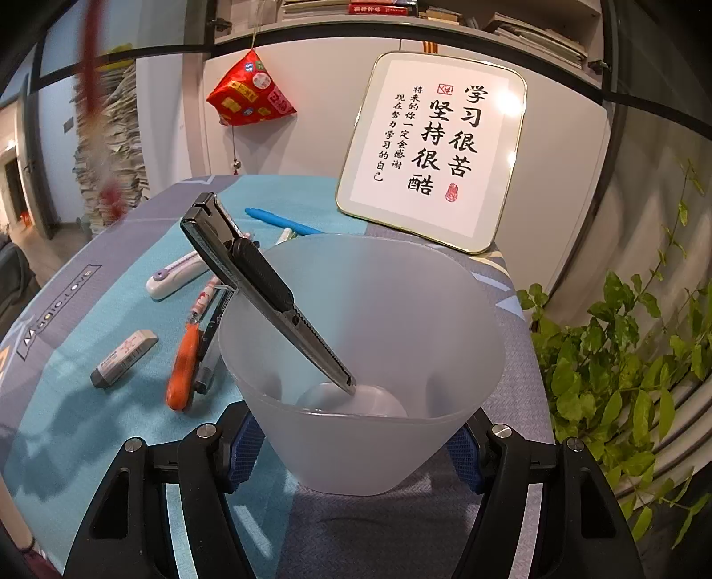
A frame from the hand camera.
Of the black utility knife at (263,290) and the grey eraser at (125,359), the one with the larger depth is the grey eraser.
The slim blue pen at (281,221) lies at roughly 29 cm from the camera.
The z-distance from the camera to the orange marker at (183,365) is 14 cm.
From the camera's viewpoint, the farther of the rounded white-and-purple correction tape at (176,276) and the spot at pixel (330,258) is the rounded white-and-purple correction tape at (176,276).
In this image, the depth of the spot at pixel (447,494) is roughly 11 cm.
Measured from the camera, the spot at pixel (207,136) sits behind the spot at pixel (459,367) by 51 cm.
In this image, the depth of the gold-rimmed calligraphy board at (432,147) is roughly 26 cm.
